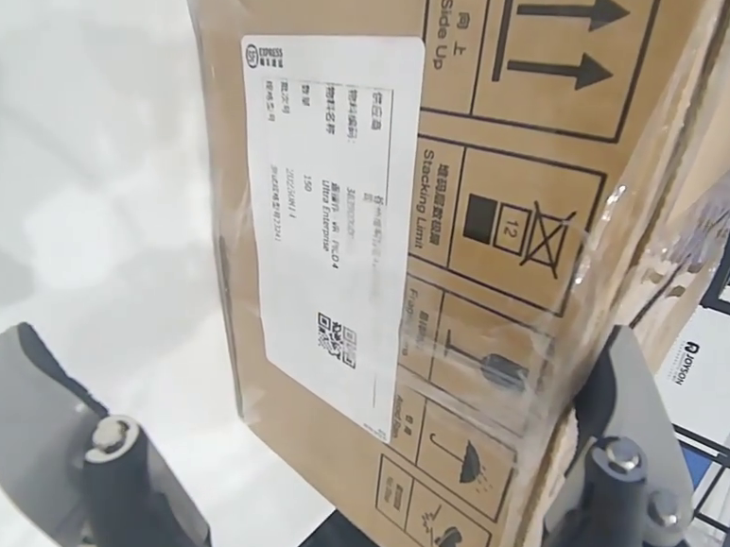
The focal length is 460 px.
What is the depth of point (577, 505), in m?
0.08
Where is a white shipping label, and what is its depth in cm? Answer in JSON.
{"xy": [332, 220], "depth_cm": 13.6}
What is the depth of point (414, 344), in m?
0.13
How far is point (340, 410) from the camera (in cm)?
16.9
